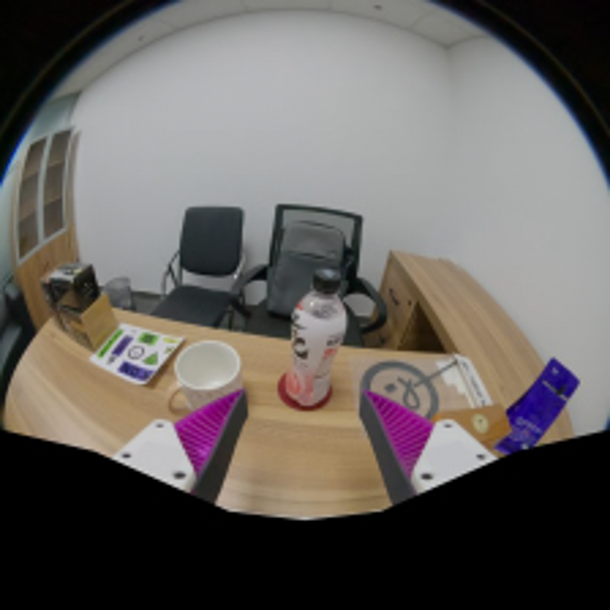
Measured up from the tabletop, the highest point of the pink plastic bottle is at 21.3 centimetres.
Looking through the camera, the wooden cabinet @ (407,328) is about 85.8 centimetres away.
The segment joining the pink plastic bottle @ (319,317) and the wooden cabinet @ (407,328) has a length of 70.8 centimetres.
